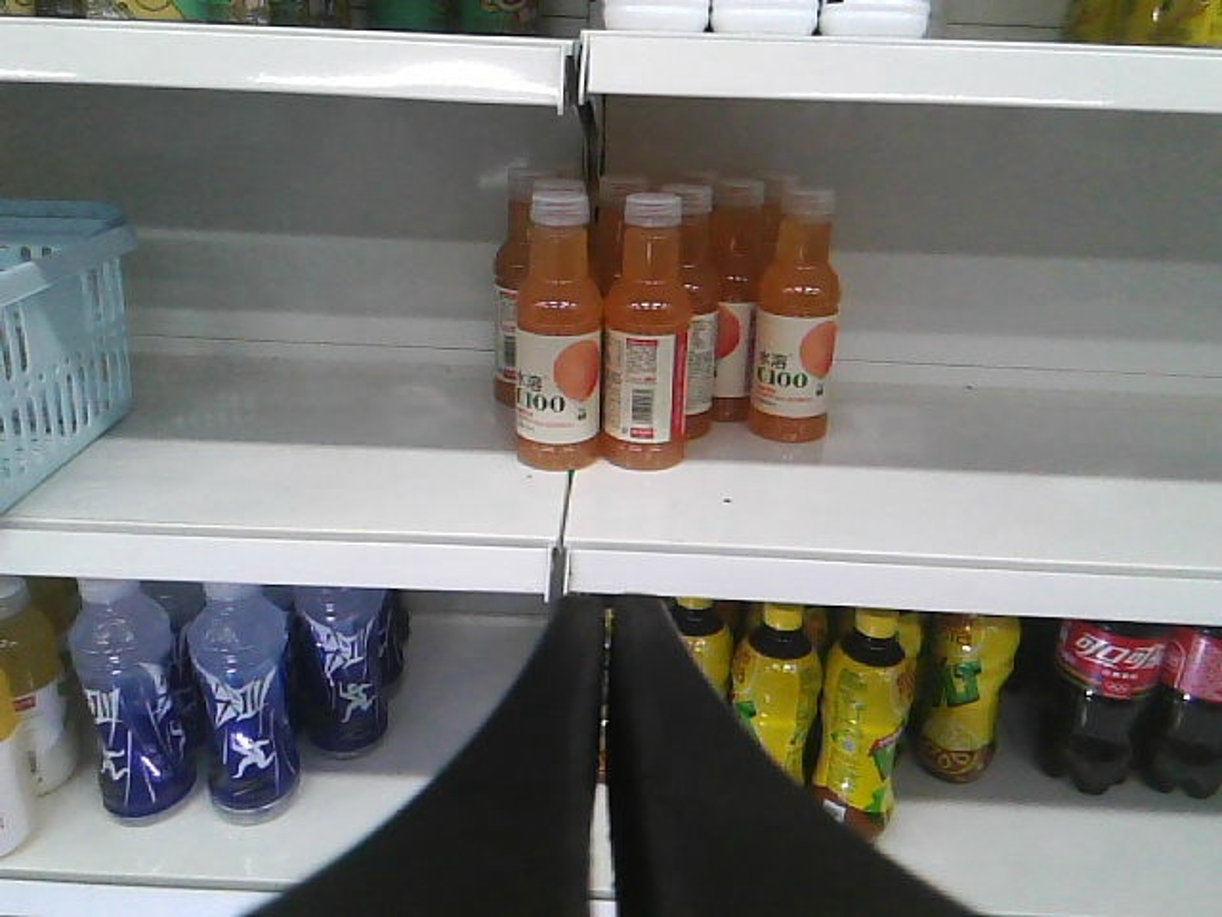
Pushing the coke away from the orange juice bottle at <646, 300>: left or right, camera view?
=> right
If the camera pans left, does the coke leave the frame earlier or later than whatever is at the centre right now?
=> earlier
